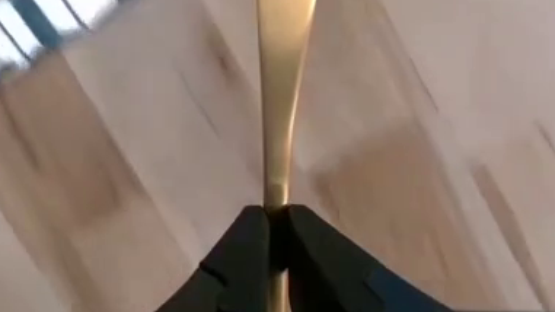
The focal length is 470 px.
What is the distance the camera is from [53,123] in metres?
0.138

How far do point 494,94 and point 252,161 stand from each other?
75 mm

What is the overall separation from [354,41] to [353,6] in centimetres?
1.0

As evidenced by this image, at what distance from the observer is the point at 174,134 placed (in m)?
0.142

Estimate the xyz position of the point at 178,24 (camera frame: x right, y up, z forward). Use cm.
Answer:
(-2.9, 3.9, 13.7)

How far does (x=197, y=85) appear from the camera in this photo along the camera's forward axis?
0.460 ft

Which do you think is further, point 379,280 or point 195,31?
point 195,31

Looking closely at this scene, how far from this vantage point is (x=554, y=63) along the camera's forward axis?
0.147 metres

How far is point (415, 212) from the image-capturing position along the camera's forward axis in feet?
0.500

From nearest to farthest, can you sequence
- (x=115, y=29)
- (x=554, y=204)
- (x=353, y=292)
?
1. (x=353, y=292)
2. (x=115, y=29)
3. (x=554, y=204)

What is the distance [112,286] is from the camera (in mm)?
149

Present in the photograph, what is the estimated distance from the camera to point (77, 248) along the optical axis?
146 mm

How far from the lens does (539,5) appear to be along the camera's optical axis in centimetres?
14.4

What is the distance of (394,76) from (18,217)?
12.5cm

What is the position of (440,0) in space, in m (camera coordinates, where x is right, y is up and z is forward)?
(0.047, 0.045, 0.142)

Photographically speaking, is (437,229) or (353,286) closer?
(353,286)

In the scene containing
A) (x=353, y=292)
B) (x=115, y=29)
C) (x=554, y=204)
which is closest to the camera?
(x=353, y=292)

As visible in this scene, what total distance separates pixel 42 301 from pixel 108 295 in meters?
0.022

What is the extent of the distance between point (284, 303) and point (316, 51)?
0.076 meters

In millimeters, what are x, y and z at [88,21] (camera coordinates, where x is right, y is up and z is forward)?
(-56, 40, 134)

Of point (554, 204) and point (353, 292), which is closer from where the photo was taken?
point (353, 292)

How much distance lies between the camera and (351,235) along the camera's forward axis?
0.152 meters
